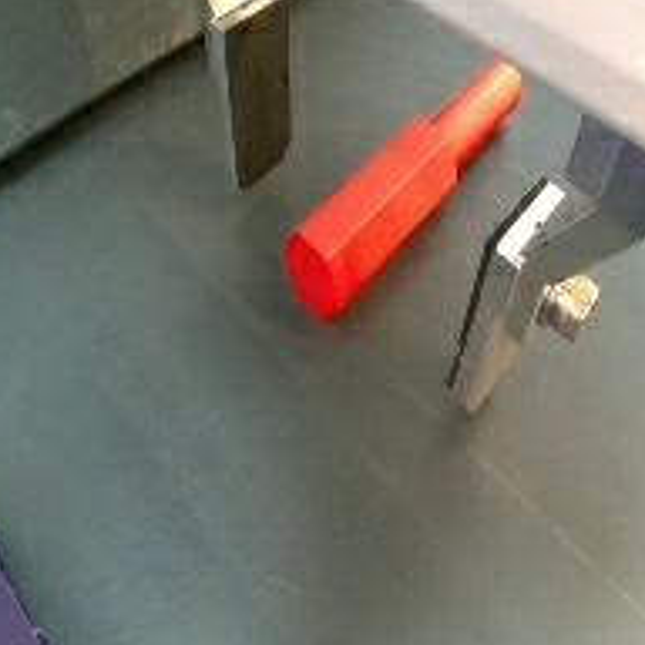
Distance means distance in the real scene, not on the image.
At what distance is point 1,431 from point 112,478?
0.032m

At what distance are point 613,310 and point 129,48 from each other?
0.176m

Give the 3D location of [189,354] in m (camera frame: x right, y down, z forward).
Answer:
(-0.037, 0.007, 0.146)

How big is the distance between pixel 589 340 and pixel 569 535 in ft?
0.157

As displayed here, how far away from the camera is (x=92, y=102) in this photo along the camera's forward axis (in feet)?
0.621

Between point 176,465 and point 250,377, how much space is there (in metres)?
0.026

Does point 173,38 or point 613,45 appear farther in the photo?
point 173,38

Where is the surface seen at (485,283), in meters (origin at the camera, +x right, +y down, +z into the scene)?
(0.036, -0.006, 0.116)

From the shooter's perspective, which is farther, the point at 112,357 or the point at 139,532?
the point at 112,357

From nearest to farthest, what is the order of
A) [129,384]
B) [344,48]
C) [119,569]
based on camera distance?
[119,569] → [129,384] → [344,48]

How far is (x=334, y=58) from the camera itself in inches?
8.50

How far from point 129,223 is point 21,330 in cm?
4.1

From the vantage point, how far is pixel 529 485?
5.07 inches

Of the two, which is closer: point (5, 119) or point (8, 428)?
point (8, 428)

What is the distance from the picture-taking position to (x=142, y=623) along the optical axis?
4.39 inches

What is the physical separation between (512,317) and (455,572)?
1.79 inches

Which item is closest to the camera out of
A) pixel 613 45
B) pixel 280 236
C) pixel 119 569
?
pixel 613 45

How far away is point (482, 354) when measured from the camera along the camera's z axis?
0.127 metres

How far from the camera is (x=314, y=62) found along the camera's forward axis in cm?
21.4

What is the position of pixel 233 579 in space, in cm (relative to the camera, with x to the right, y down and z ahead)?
(-2.0, 4.3, 11.6)

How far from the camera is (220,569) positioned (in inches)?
4.62

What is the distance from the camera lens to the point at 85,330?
0.488ft

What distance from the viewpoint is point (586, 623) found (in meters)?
0.113
